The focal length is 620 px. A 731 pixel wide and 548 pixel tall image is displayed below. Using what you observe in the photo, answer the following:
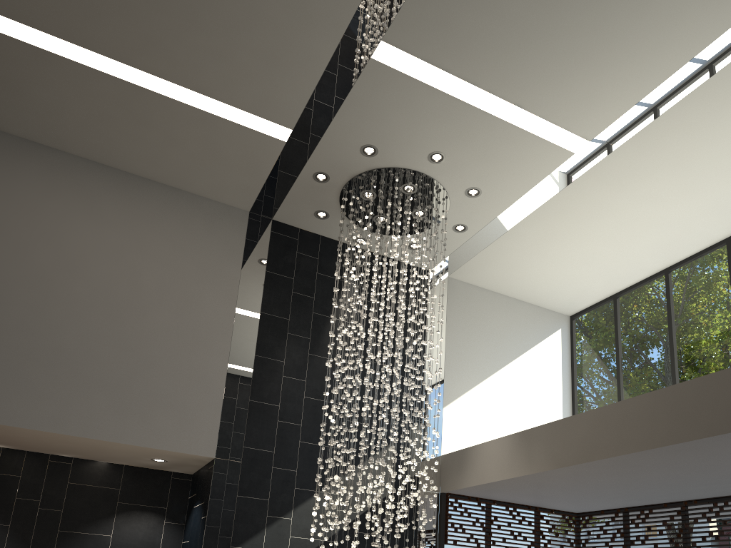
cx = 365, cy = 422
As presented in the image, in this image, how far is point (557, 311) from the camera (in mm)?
9639

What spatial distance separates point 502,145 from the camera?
246 inches

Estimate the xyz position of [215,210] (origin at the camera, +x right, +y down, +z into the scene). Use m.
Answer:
(-1.82, -2.56, 7.45)

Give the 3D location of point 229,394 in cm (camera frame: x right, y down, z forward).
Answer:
(-155, -31, 703)

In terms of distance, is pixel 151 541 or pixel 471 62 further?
pixel 151 541

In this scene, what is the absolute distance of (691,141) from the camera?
6.01 metres

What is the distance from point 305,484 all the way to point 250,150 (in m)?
3.72

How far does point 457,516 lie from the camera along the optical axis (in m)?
8.02

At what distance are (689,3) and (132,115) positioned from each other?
16.5 feet

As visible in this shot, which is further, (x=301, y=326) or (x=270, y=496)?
(x=301, y=326)

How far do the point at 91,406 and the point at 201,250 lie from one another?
7.41ft

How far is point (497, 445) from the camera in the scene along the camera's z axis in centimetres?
706

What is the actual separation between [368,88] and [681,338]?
4975mm

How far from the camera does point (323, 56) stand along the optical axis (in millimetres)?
5356

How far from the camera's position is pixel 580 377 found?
30.6 ft

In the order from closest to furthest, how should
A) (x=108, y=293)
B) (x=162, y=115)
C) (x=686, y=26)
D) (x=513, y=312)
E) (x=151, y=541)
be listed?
(x=686, y=26) → (x=162, y=115) → (x=108, y=293) → (x=151, y=541) → (x=513, y=312)

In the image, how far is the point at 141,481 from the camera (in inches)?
301

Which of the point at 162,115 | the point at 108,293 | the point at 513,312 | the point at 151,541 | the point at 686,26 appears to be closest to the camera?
the point at 686,26

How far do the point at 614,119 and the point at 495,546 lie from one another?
514 cm

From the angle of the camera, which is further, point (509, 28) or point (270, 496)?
point (270, 496)

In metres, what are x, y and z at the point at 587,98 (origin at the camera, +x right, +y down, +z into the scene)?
(2.01, -2.94, 5.59)

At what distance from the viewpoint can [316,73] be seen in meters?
5.54

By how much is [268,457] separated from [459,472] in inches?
93.5
